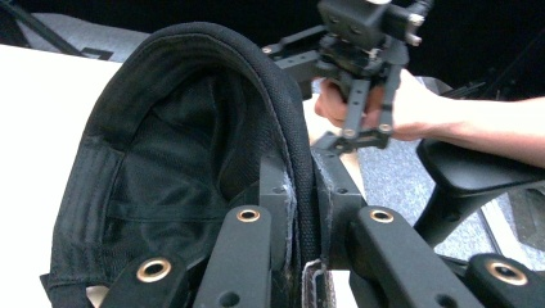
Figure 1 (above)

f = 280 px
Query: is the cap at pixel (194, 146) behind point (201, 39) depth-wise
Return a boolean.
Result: True
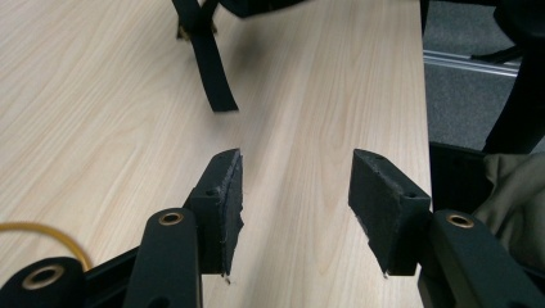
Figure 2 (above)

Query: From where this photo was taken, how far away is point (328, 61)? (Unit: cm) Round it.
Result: 28 cm
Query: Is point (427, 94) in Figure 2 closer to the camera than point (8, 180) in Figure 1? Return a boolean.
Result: False
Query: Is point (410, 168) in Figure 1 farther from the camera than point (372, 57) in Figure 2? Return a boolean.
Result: True
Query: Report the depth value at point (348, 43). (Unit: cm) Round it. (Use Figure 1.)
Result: 21 cm
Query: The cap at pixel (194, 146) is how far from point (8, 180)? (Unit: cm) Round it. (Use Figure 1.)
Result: 18 cm
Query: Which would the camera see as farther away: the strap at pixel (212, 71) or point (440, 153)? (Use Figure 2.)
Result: Point (440, 153)
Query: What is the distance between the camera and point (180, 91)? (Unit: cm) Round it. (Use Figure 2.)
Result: 26 cm
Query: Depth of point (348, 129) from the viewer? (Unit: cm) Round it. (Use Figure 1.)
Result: 19 cm
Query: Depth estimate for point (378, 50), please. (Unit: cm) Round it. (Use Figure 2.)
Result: 28 cm
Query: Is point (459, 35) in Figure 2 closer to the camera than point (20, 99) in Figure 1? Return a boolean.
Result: False
